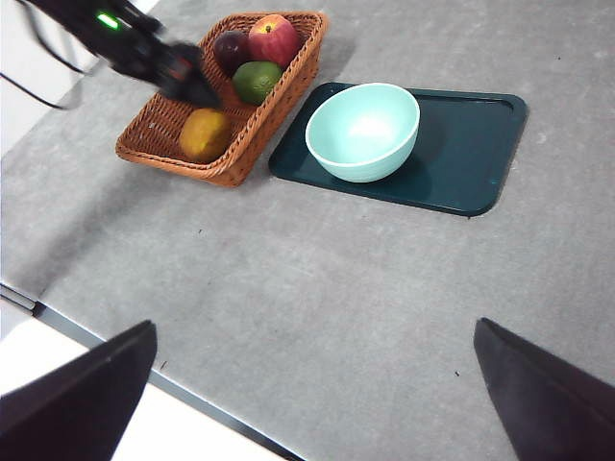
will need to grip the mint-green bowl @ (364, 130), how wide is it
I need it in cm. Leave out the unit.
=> 12
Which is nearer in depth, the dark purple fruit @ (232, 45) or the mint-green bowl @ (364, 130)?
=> mint-green bowl
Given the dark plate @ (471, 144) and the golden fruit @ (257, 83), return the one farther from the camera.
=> golden fruit
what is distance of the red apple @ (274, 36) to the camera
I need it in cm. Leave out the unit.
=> 56
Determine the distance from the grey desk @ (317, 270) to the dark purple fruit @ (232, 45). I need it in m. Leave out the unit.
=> 0.35
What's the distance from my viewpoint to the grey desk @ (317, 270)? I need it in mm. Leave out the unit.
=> 435
